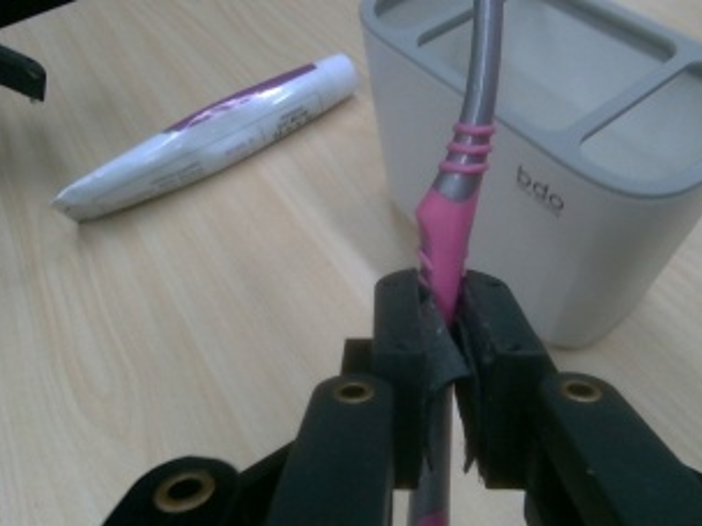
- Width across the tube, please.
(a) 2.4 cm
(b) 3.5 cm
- (b)
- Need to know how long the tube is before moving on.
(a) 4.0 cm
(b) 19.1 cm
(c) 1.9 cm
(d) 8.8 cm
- (b)
